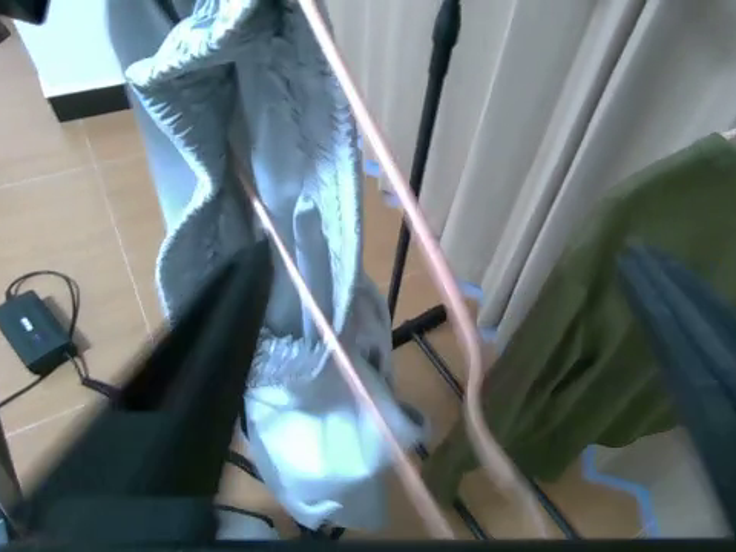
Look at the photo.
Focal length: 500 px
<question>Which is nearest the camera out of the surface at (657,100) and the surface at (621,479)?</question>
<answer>The surface at (657,100) is closer.</answer>
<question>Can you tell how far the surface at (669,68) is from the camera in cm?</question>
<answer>Close to 63.7 cm.</answer>
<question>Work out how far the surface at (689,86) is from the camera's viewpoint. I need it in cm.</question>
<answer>Close to 64.8 cm.</answer>
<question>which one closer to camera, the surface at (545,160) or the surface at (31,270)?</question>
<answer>The surface at (545,160), I think.</answer>
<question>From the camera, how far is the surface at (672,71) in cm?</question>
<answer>I'd say 64.0 cm.</answer>
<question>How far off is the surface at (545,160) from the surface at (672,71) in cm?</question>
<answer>Best guess: 29.8 cm.</answer>
